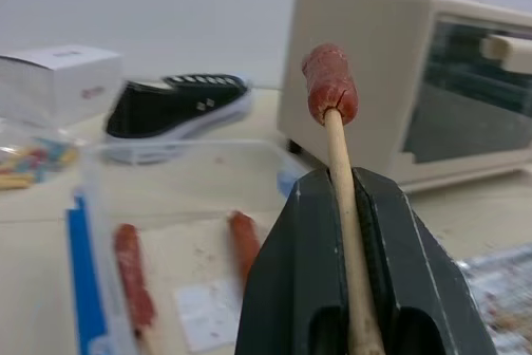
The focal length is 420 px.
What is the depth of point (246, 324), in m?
0.06
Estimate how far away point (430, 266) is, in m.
0.07
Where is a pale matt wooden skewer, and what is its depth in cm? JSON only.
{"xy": [345, 209], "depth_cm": 7.9}
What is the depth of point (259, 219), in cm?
34.1
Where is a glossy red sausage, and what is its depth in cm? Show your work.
Pixel: (329, 80)
Edge pixels: (307, 88), (354, 81)
Span in the image = √((354 − 307)² + (88 − 81)²) = 48 px
Actual span ≈ 1.5 cm
Depth = focal length × actual span ÷ span in the image = 420 × 1.5 ÷ 48 = 13.1 cm
